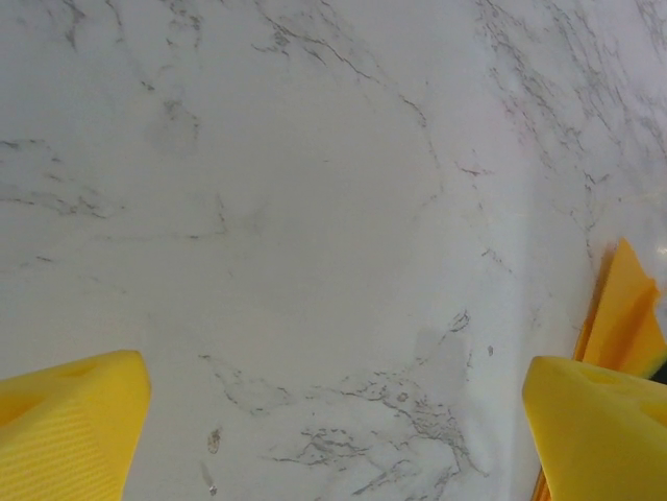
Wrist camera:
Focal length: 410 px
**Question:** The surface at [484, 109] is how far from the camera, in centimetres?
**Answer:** That's 19.9 centimeters.

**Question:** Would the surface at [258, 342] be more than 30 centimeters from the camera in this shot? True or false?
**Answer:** false

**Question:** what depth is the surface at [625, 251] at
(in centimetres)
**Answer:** Around 26.2 centimeters.

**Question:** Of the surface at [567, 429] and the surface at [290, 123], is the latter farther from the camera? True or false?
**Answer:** true

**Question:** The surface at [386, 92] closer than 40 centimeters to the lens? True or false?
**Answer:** true

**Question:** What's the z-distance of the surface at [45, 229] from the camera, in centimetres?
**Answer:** Maybe 10.9 centimeters.

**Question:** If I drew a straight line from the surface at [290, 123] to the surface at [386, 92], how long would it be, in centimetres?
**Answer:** It comes to 4.8 centimeters.

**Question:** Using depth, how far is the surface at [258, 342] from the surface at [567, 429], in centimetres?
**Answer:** About 9.3 centimeters apart.

